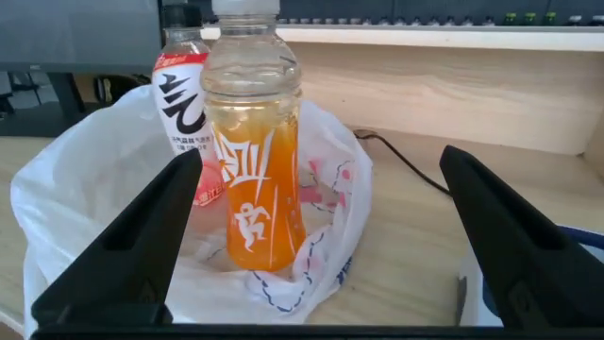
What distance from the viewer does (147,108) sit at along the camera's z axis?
12.54 inches

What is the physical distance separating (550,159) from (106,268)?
576 mm

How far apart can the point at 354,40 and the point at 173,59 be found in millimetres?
269

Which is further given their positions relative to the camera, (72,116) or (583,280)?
(72,116)

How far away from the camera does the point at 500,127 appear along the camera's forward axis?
495 mm

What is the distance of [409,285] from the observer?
0.261m

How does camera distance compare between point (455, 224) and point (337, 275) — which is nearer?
point (337, 275)

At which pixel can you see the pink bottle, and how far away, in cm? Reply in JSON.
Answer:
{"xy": [184, 104], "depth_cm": 25.2}

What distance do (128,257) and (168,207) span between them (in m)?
0.020

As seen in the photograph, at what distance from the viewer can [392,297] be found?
0.251 metres

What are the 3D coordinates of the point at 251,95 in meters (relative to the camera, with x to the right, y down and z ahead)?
(-0.027, -0.044, 0.180)

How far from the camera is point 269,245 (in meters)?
0.241

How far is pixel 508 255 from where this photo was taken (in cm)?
8.1

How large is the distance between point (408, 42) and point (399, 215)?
0.228 metres

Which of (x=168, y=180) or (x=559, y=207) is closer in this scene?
(x=168, y=180)

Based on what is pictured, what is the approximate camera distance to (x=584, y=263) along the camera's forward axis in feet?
0.230

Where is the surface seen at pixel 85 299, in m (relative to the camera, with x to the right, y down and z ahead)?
(-0.042, 0.025, 0.061)

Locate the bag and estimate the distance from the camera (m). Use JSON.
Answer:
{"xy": [85, 189], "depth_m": 0.263}

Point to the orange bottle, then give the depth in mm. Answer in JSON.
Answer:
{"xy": [255, 189], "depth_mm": 218}

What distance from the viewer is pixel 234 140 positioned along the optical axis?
19.8cm
